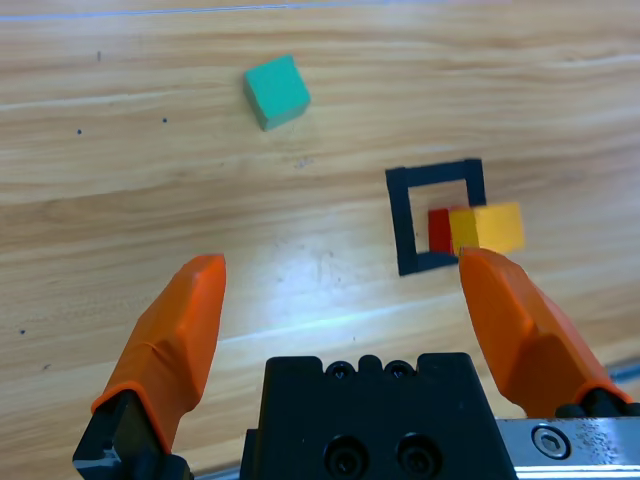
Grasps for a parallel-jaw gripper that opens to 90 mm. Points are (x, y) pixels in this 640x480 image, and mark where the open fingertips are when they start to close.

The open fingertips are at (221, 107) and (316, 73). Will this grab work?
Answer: Yes

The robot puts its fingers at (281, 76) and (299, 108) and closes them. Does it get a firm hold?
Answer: No

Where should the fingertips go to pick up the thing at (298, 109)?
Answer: [[237, 118], [313, 86]]

